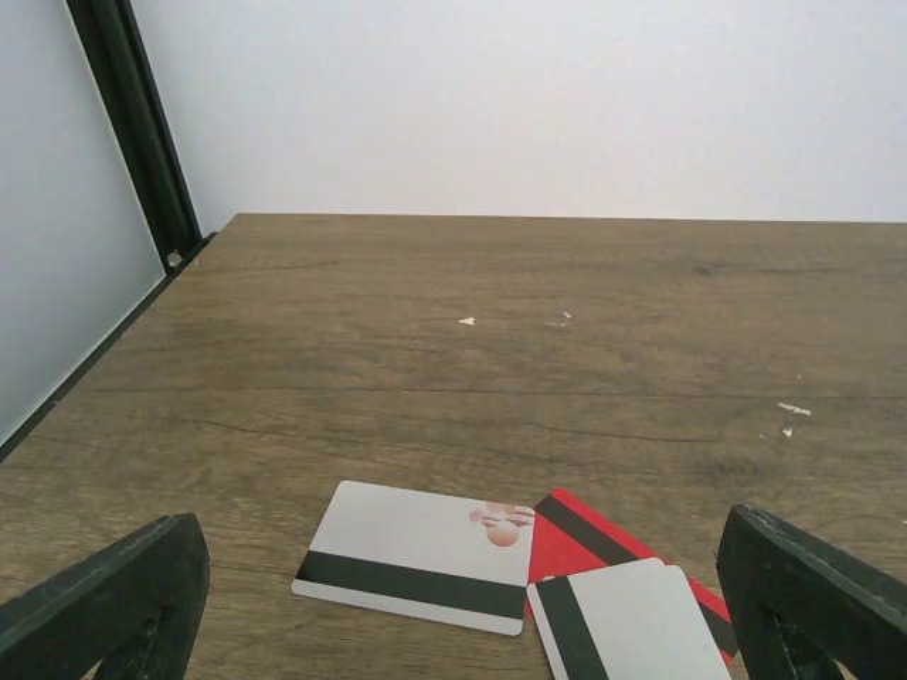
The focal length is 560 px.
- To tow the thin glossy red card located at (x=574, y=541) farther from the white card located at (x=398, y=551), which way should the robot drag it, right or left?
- Right.
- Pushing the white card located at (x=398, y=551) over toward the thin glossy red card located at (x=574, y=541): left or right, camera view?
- Right.
